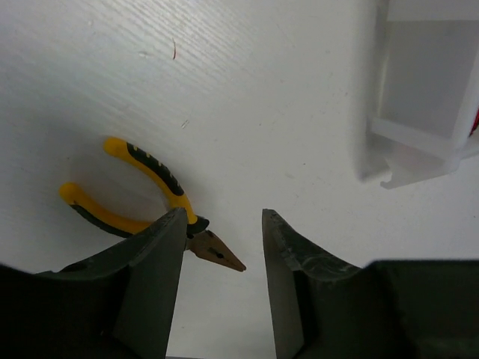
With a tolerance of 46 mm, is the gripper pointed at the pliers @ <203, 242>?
No.

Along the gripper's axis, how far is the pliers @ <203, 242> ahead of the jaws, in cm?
2.9 cm along the approach axis.

